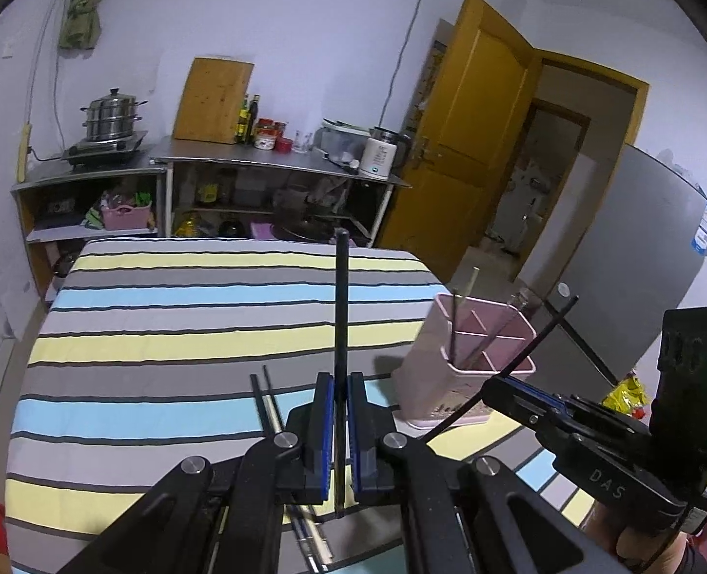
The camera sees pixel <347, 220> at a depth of one hundred seventy-five centimetres.
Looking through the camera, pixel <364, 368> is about forty centimetres away.
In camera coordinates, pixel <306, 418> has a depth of nine centimetres.
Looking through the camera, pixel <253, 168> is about one hundred thirty-seven centimetres away.
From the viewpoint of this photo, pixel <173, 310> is thirty-seven centimetres away.
